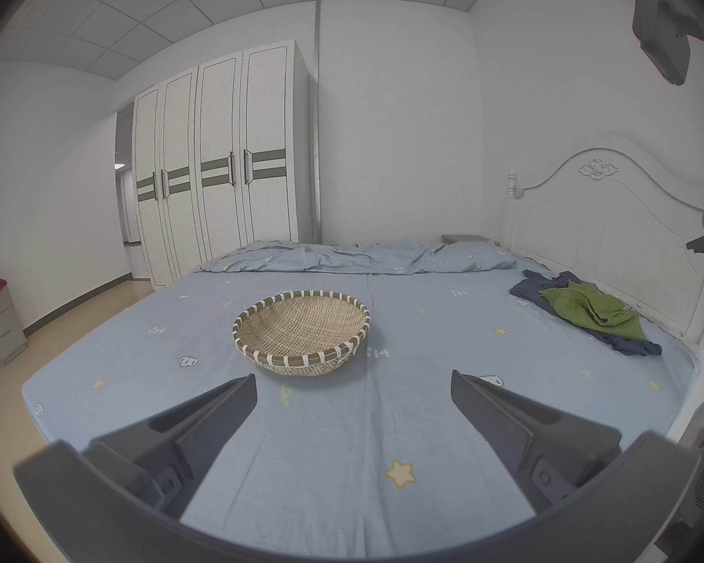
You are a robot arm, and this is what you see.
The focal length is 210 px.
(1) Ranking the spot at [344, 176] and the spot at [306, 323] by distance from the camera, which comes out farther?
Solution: the spot at [344, 176]
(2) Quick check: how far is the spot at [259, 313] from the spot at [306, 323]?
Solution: about 12.1cm
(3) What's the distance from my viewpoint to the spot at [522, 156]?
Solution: about 106.8cm
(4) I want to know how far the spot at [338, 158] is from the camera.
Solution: about 169.5cm
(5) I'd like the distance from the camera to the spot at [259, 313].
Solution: about 48.2cm
